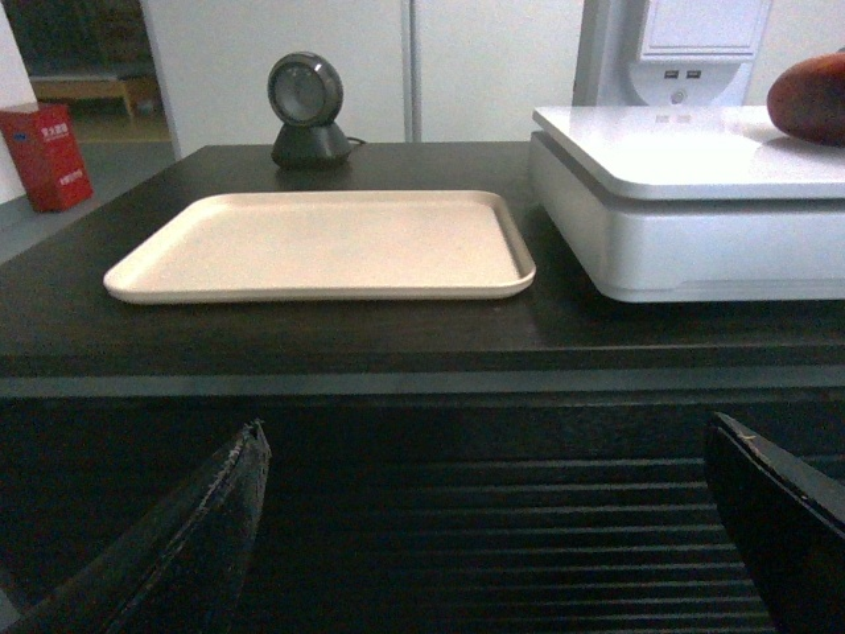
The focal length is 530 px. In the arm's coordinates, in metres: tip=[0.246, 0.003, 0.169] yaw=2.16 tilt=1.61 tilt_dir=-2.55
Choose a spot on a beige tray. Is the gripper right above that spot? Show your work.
Beige tray: at (324, 246)
Spot straight below the gripper: below the picture
Offset right in the picture ≈ -0.099 m
Offset up in the picture ≈ 0.352 m
Picture right, in the arm's axes = (cos(yaw), sin(yaw)) = (cos(2.16), sin(2.16)) = (-0.556, 0.831)
Picture up, in the arm's axes = (-sin(yaw), cos(yaw)) = (-0.831, -0.556)
Move = offset right × picture right + offset up × picture up = -0.099 × (-0.556, 0.831) + 0.352 × (-0.831, -0.556) = (-0.237, -0.278) m
New position = tip + move = (0.246, 0.003) + (-0.237, -0.278) = (0.009, -0.275) m
Length of the move = √((-0.237)² + (-0.278)²) = 0.365 m
Lined up (within 0.02 m)? 0.365 ≥ 0.02, so no
